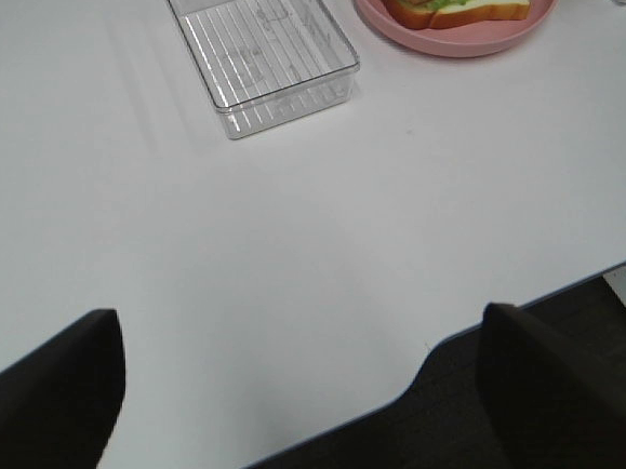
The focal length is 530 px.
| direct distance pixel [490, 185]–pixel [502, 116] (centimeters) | 8 |
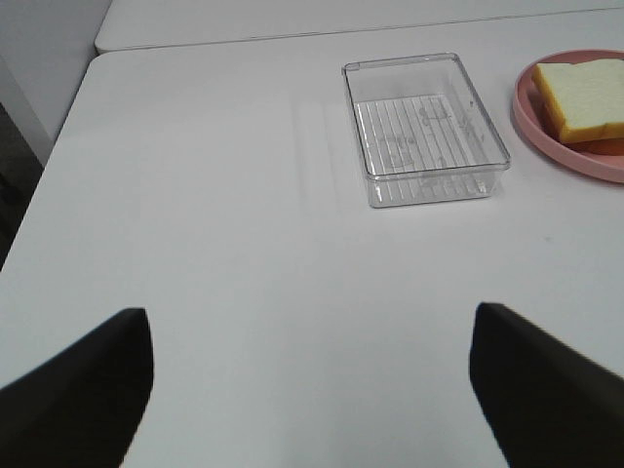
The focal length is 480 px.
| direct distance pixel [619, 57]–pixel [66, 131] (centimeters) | 66 |
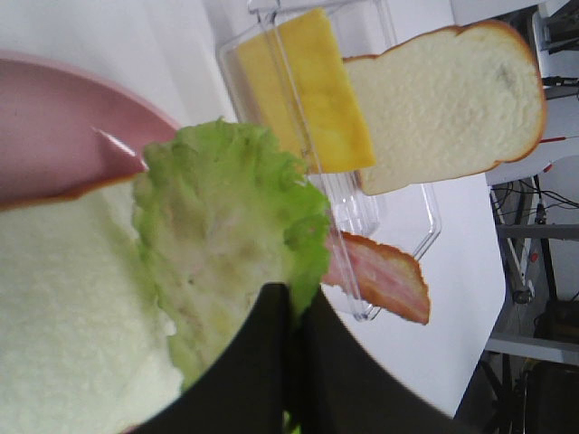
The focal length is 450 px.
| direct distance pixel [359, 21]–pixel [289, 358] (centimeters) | 30 |
